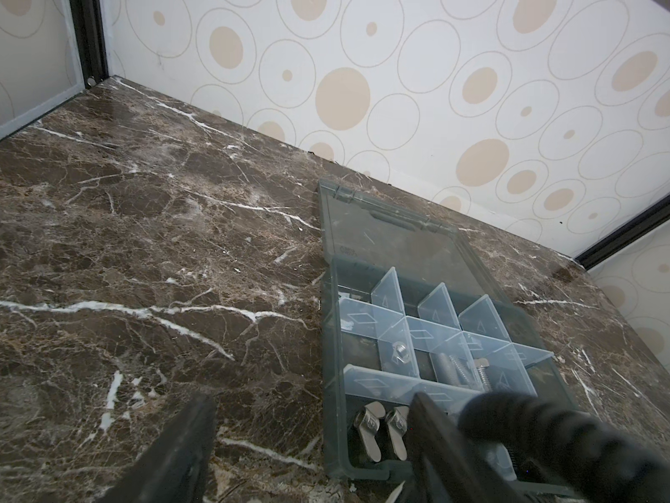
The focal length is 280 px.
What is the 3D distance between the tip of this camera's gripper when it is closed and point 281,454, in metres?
0.17

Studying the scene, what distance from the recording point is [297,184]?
478mm

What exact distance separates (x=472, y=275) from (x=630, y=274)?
0.52 metres

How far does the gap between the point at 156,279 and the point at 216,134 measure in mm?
295

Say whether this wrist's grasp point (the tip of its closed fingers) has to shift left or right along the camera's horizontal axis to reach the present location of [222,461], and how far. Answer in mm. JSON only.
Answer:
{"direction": "left", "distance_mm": 76}

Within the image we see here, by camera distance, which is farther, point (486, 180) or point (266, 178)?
point (486, 180)

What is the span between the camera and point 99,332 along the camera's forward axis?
221 mm

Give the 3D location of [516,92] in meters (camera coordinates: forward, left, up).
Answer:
(0.555, -0.334, 0.275)

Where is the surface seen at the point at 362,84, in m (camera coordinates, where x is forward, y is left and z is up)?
(0.530, -0.049, 0.289)

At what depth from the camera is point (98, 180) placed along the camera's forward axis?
12.29 inches

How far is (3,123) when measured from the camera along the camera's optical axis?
348 millimetres

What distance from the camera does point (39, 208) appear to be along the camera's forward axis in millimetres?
261

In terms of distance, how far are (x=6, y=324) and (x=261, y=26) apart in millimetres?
502

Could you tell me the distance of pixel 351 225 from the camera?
46.9 cm

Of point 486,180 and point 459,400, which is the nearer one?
point 459,400

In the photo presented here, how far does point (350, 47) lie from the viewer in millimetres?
492

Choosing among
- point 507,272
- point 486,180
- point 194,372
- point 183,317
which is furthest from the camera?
point 486,180

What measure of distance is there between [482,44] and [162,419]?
65.7 cm

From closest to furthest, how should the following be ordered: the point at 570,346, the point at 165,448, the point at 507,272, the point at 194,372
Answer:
the point at 165,448 → the point at 194,372 → the point at 570,346 → the point at 507,272

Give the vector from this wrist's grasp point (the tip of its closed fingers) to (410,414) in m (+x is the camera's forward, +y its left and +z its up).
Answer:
(0.001, -0.033, 0.001)

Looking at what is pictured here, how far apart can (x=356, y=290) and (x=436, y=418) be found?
28.9 centimetres

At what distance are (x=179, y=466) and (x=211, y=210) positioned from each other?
0.33 metres

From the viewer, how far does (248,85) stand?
520 millimetres

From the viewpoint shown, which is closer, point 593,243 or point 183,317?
point 183,317

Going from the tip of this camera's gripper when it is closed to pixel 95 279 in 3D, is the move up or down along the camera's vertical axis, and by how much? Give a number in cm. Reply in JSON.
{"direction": "up", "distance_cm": 2.6}

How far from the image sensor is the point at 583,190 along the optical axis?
2.293 ft

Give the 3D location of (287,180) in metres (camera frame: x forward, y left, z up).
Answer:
(0.473, 0.081, 0.112)
